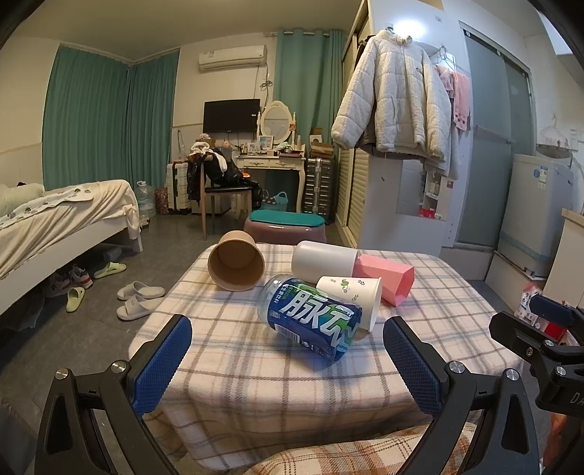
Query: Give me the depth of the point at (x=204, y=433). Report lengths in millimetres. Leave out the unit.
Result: 192
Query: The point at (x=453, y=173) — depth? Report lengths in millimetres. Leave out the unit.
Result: 1164
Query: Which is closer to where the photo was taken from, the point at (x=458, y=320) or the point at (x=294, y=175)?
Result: point at (x=458, y=320)
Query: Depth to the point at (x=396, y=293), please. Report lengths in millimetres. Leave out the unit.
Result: 328
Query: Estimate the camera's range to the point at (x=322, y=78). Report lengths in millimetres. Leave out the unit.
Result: 2419
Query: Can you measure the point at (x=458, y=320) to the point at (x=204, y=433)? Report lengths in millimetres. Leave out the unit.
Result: 407
